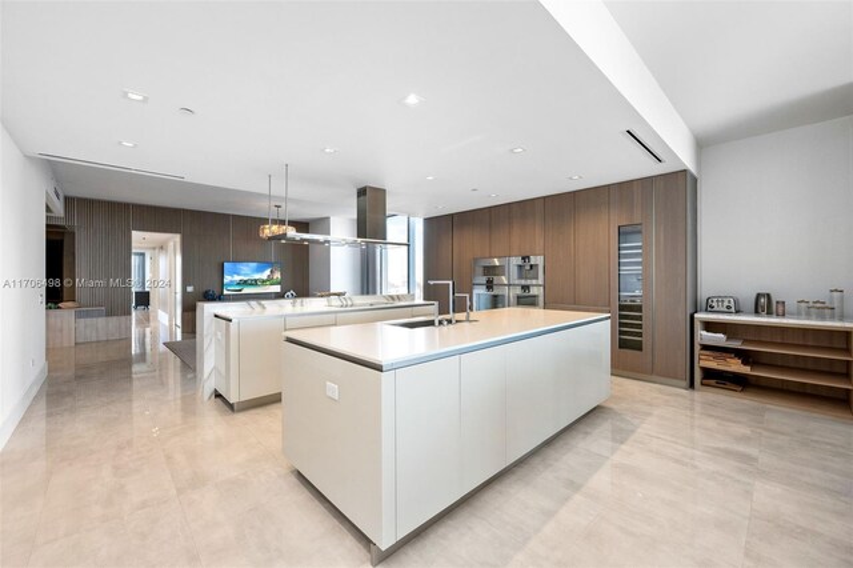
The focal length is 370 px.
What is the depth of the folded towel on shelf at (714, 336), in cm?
394.8
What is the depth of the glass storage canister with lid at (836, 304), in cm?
350.2
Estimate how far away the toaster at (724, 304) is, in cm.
405.9
